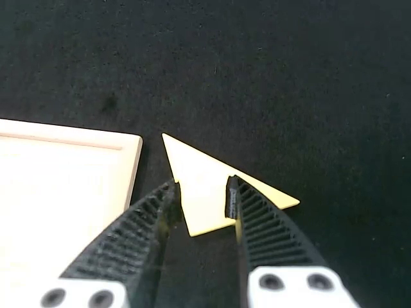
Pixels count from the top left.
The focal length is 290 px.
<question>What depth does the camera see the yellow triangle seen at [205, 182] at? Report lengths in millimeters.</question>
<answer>Its depth is about 179 mm.</answer>
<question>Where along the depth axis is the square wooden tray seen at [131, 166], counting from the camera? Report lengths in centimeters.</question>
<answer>I'd estimate 18.8 cm.</answer>
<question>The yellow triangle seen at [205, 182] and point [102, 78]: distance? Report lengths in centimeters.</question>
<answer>My estimate is 11.4 cm.</answer>
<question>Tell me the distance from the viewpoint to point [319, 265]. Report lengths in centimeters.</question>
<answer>Estimated at 8.5 cm.</answer>
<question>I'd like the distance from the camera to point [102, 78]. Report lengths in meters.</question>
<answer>The camera is 0.220 m from point [102, 78].</answer>
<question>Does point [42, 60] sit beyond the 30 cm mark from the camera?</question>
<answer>no</answer>
